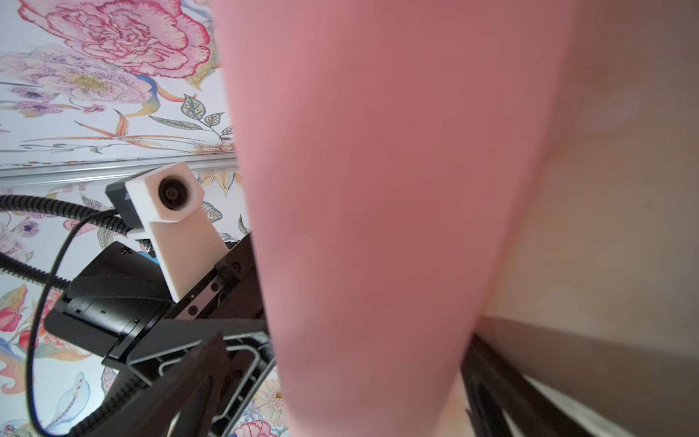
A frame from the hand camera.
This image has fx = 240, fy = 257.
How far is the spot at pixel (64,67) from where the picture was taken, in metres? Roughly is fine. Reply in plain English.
From the viewpoint of this photo, the spot at pixel (64,67) is 0.25 m away.

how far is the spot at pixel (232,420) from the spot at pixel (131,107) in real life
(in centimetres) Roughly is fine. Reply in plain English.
Going straight from the spot at pixel (131,107) to the spot at pixel (232,420) covers 42 cm.

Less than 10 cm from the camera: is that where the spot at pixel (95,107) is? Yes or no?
no

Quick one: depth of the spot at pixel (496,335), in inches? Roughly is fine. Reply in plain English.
The camera sees the spot at pixel (496,335) at a depth of 3 in.

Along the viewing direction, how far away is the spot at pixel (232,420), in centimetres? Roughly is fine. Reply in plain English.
From where the picture was taken, the spot at pixel (232,420) is about 12 cm away.

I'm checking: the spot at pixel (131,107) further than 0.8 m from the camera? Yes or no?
no

